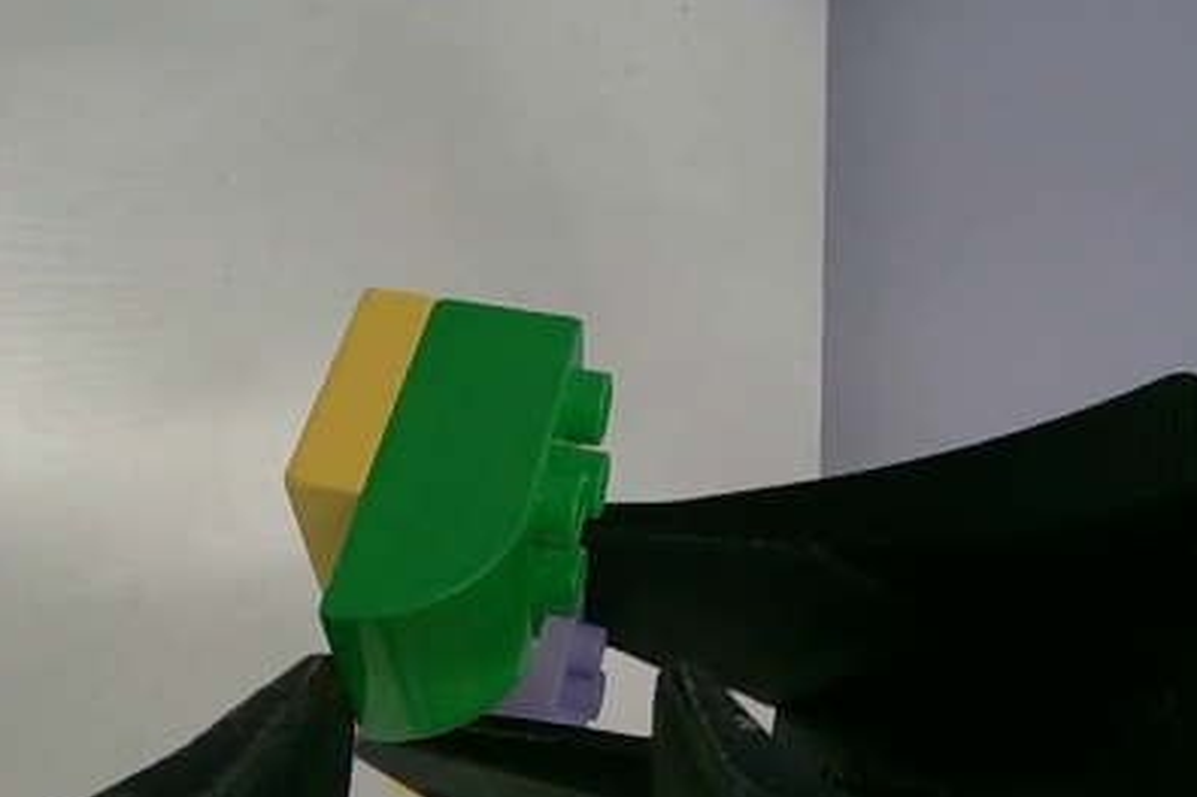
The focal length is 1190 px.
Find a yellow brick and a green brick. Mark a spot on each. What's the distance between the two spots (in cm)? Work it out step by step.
Yellow brick: pixel (346, 425), depth ≈ 13.8 cm
Green brick: pixel (486, 477), depth ≈ 13.4 cm
Difference across the image ≈ 1.7 cm
Depth difference = 13.8 − 13.4 = 0.4 cm
Total distance = √(difference across the image² + depth difference²) = √(1.7² + 0.4²) = 1.7 cm
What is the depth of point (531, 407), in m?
0.14
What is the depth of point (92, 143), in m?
0.28
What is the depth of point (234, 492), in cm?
32.2
